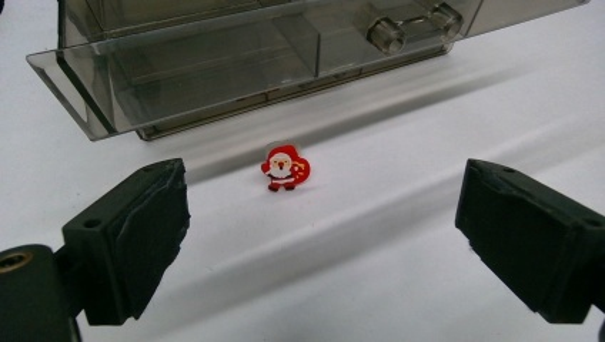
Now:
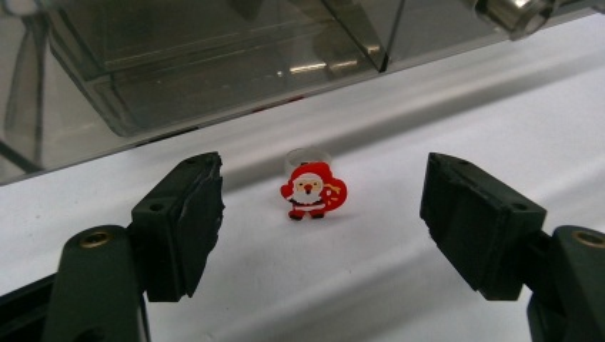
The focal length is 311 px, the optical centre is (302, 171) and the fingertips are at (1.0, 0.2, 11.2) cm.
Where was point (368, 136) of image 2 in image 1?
[331, 131]
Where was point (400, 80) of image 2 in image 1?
[357, 91]
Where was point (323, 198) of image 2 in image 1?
[292, 173]
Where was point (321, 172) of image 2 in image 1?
[290, 153]
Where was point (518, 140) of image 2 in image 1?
[445, 133]
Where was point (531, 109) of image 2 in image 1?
[457, 110]
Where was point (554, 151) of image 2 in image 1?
[471, 140]
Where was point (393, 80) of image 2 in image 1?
[351, 91]
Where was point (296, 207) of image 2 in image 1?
[273, 180]
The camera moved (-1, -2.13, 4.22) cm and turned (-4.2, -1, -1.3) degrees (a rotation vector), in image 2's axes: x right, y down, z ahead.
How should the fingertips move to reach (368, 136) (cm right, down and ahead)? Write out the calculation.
Match in image 1: (331, 131)
Lens distortion: small
Corrected for the turn = (331, 131) rotated by (4.2, 1, 1.3) degrees = (338, 108)
Disparity in x = 338 - 368 = -30 px
Pixels from centre = 338 - 302 = 36 px
Depth = (focal length * move right - pixels from centre * move ahead) / disparity = (311 * (-1) - 36 * 4.22) / (-30) = (-311 - 151.92) / (-30) = -462.92 / (-30) = 15.4 cm
Right of the camera = (x - centre x) * depth / focal length = (368 - 302) * 15.4 / 311 = 3.3 cm
Down from the camera = (y - centre y) * depth / focal length = (136 - 171) * 15.4 / 311 = -1.7 cm
Offset = (right, down, depth) - fingertips = (3.3, -1.7, 15.4) - (1.0, 0.2, 11.2) = (2.3, -1.9, 4.2) cm
Would the fingertips close on that exact spot? no
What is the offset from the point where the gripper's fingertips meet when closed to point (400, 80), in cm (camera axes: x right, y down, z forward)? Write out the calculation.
Match in image 1: (357, 91)
Lens distortion: small
Corrected for the turn = (357, 91) rotated by (4.2, 1, 1.3) degrees = (366, 67)
Disparity in x = 366 - 400 = -34 px
Pixels from centre = 366 - 302 = 64 px
Depth = (focal length * move right - pixels from centre * move ahead) / disparity = (311 * (-1) - 64 * 4.22) / (-34) = (-311 - 270.08) / (-34) = -581.08 / (-34) = 17.1 cm
Right of the camera = (x - centre x) * depth / focal length = (400 - 302) * 17.1 / 311 = 5.4 cm
Down from the camera = (y - centre y) * depth / focal length = (80 - 171) * 17.1 / 311 = -5.0 cm
Offset = (right, down, depth) - fingertips = (5.4, -5.0, 17.1) - (1.0, 0.2, 11.2) = (4.4, -5.2, 5.9) cm
Would the fingertips close on that exact spot? no
